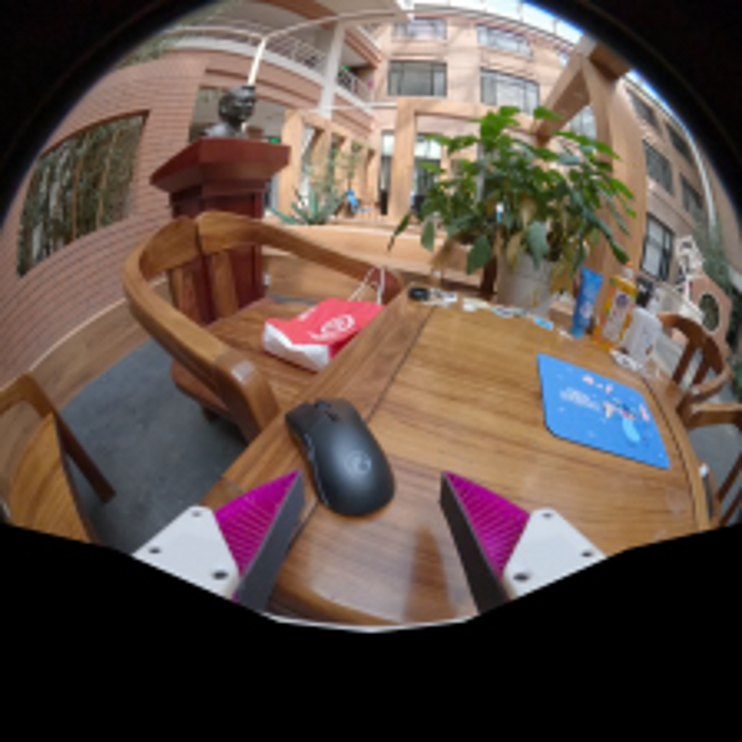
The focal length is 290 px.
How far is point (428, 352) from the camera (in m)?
0.409
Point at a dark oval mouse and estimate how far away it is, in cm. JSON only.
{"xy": [352, 472], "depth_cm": 20.2}
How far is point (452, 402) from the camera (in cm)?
32.0
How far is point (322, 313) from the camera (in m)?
0.809
